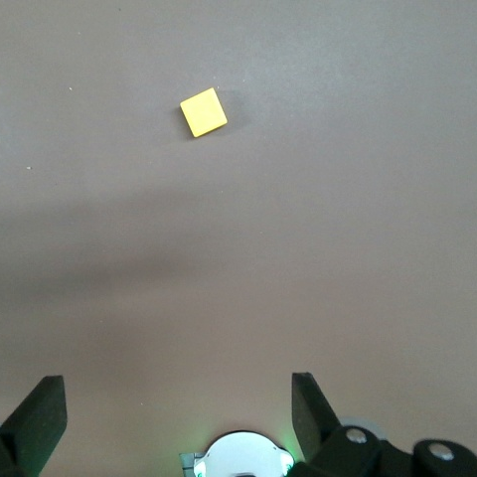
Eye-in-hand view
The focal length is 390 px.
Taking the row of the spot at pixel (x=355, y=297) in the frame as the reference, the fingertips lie below it.
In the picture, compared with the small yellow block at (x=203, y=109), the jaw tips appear lower.
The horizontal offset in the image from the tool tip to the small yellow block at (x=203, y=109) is 1.3 centimeters right.
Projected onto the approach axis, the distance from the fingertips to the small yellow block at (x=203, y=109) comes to 37.8 centimeters.
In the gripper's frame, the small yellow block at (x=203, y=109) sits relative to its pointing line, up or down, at 19.3 centimeters up.
